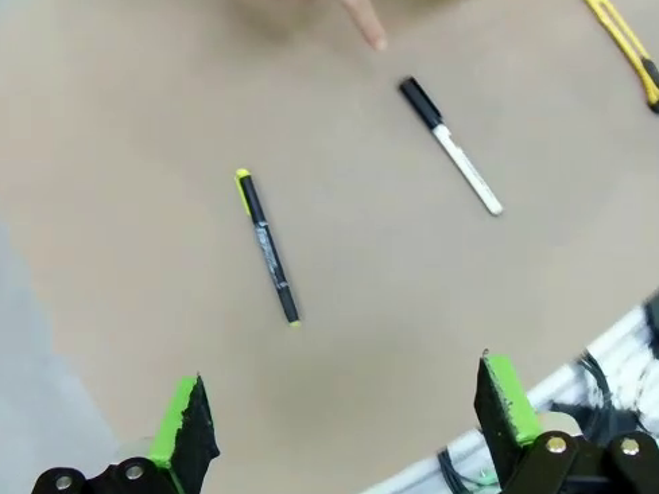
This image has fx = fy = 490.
more remote of the point at 4,296 and the point at 360,135: the point at 4,296
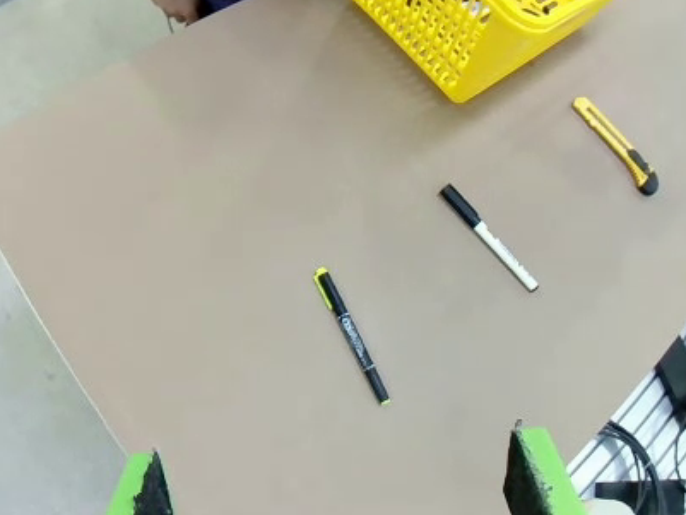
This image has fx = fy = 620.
more remote of the point at 228,469 and the marker at 490,238: the marker at 490,238
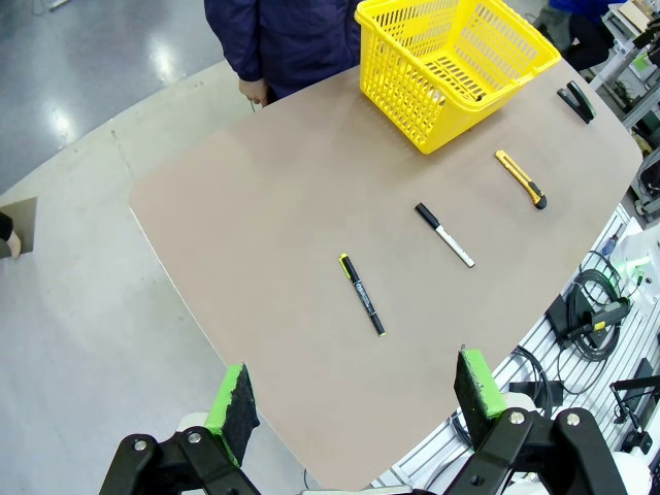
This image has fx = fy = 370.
more remote of the point at 428,133 and the point at 183,88: the point at 183,88
